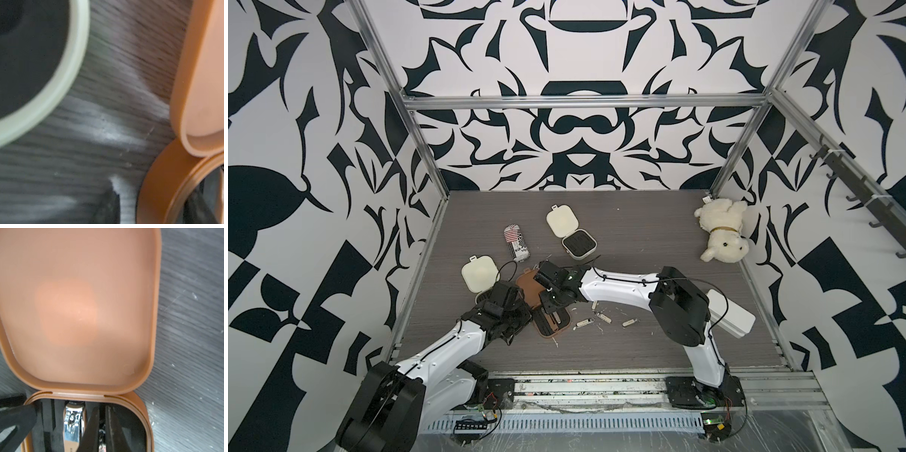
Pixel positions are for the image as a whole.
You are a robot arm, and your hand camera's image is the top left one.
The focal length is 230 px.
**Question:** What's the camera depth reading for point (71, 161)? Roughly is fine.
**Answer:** 9 centimetres

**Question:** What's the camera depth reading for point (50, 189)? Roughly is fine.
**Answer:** 9 centimetres

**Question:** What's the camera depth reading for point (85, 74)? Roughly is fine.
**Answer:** 8 centimetres

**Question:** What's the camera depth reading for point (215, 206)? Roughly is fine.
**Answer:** 11 centimetres

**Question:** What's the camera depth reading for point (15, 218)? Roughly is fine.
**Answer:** 9 centimetres

